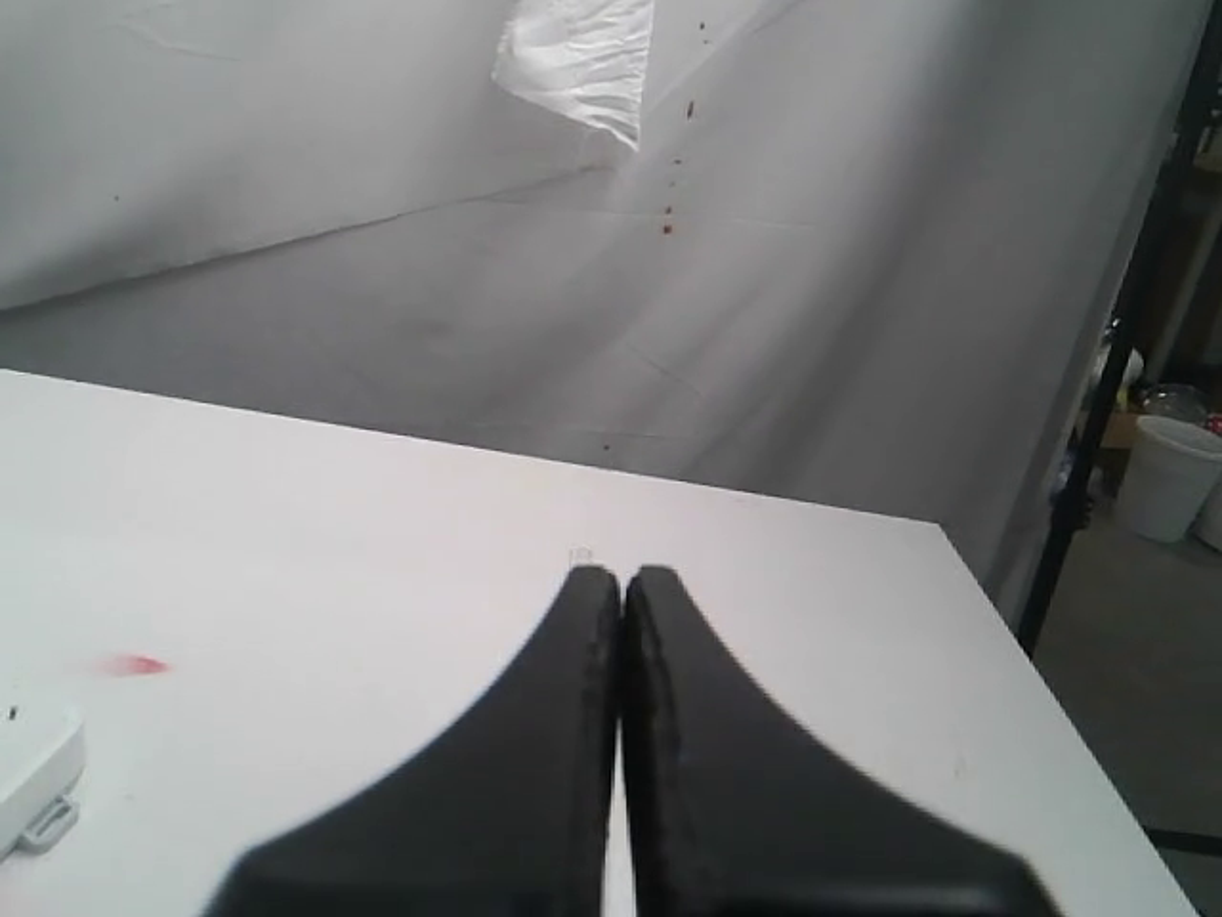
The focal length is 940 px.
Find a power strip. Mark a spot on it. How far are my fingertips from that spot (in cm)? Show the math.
Where the fingertips would meet: pixel (621, 684), depth ≈ 12.0 cm
Power strip: pixel (41, 734), depth ≈ 34.3 cm
Ahead = object depth - fingertip depth = 34.3 - 12.0 = 22.3 cm
Right of the fingertips ≈ -20.6 cm
Down from the fingertips ≈ 8.0 cm
Straight-line distance = √(ahead² + right² + down²) = √(22.3² + (-20.6)² + 8.0²) = 31.4 cm
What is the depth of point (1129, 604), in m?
2.21
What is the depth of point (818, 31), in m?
0.91
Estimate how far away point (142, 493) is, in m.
0.57
